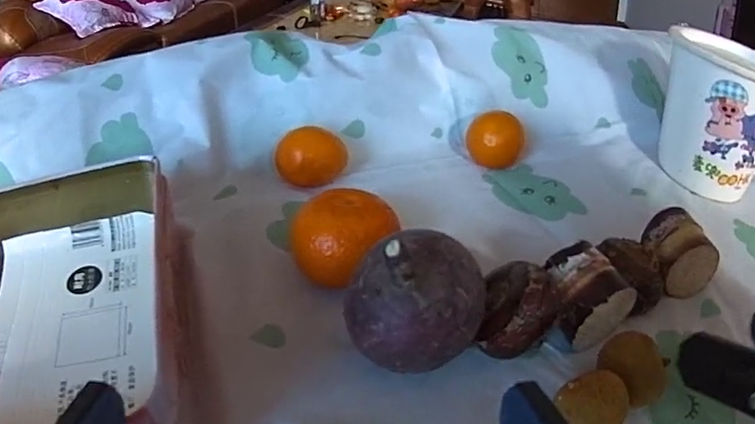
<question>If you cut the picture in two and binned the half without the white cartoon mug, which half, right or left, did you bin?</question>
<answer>Left</answer>
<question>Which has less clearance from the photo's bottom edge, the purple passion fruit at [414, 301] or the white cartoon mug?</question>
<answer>The purple passion fruit</answer>
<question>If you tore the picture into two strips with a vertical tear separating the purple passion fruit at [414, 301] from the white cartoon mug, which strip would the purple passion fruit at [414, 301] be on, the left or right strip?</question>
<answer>Left</answer>
